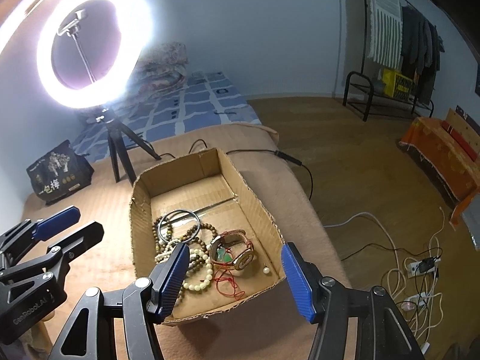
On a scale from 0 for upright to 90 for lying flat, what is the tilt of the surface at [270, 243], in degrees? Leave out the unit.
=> 10
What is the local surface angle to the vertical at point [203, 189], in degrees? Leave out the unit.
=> 88
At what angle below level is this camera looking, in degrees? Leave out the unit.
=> 43
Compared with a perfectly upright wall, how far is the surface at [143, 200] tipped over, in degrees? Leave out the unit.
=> 9
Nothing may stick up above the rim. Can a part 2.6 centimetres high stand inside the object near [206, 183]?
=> Yes
